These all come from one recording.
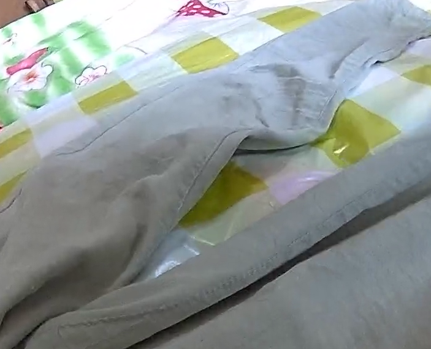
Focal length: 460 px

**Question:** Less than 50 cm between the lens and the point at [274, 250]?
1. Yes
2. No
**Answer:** 1

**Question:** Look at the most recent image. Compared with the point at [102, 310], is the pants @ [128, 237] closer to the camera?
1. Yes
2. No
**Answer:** 2

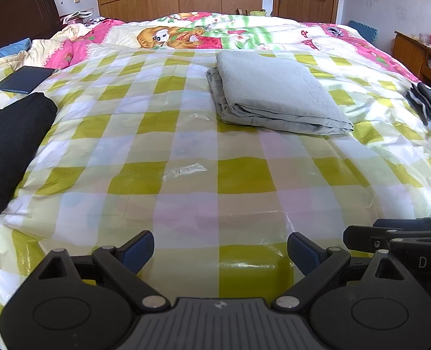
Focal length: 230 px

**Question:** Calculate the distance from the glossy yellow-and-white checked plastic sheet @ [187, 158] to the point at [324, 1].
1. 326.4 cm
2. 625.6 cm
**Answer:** 1

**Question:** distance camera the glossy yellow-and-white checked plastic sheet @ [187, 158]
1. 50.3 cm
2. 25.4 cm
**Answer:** 2

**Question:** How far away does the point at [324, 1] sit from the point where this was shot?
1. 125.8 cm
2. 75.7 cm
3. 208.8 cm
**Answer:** 3

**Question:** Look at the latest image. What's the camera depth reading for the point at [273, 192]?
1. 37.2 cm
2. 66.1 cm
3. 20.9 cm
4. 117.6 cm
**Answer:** 3

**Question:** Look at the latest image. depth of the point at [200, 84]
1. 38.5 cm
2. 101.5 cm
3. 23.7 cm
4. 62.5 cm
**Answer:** 1

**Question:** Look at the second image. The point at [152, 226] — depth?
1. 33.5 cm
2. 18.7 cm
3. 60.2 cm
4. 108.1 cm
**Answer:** 2

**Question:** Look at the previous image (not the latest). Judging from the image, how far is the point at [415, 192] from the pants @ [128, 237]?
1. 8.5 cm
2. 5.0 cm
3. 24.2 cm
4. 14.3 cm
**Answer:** 4

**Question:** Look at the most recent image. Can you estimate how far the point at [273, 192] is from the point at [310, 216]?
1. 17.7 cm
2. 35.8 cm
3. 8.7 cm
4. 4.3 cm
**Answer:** 4

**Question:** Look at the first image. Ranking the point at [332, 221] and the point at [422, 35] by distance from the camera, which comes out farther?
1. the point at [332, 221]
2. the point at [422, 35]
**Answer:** 2

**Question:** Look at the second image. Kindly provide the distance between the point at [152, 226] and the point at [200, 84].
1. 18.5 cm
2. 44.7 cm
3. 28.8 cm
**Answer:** 3

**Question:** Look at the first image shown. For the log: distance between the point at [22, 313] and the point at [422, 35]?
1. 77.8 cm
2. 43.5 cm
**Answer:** 2

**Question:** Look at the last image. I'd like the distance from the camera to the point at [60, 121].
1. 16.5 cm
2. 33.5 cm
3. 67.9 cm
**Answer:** 2

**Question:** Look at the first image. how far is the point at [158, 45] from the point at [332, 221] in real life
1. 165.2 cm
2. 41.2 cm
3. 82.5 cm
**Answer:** 2

